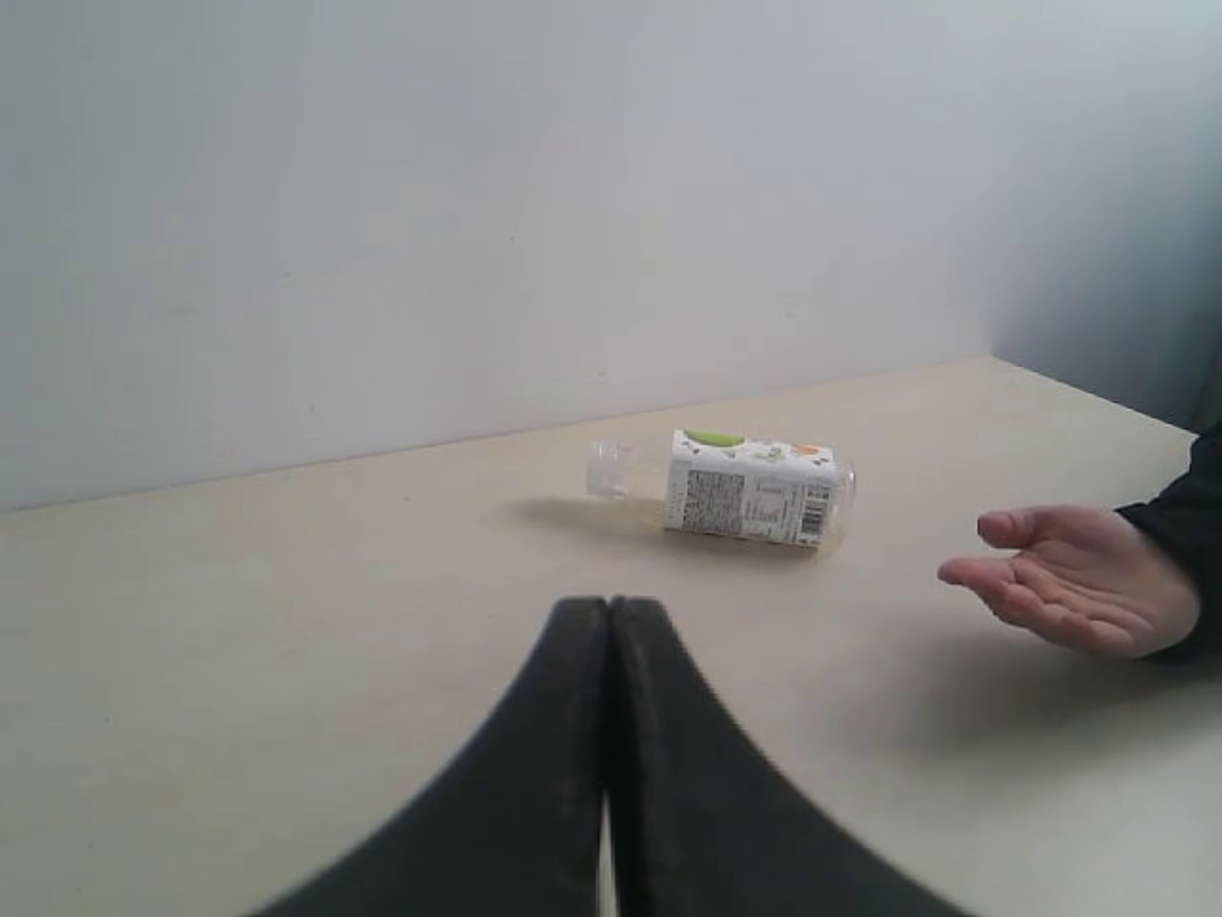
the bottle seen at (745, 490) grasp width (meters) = 0.067
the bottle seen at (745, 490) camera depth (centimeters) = 62.4
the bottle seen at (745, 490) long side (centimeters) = 18.3
